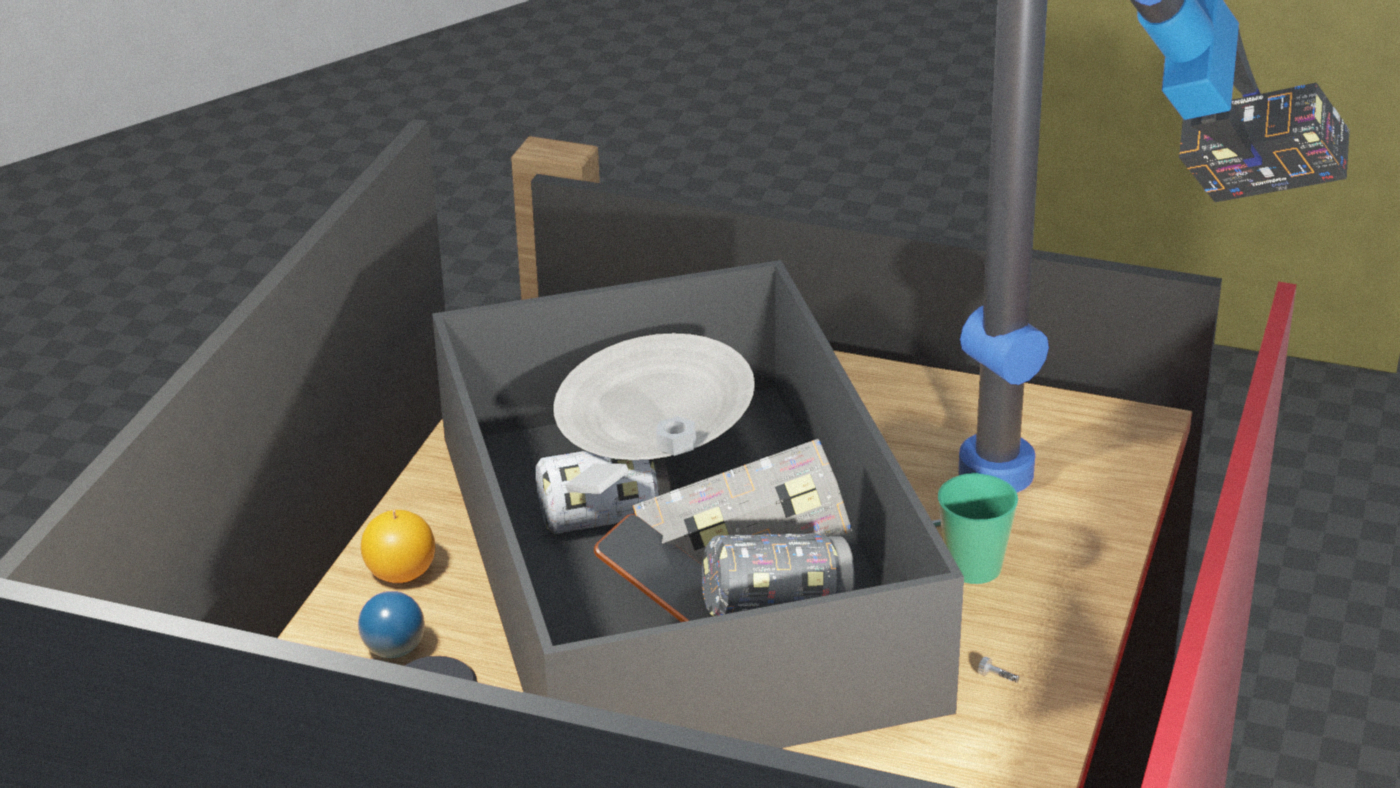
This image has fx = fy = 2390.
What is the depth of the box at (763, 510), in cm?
239.0
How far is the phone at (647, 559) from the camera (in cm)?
237.0
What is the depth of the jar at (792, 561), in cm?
231.0
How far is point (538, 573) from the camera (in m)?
2.52
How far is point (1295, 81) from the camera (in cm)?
393.3
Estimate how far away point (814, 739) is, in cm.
229.6
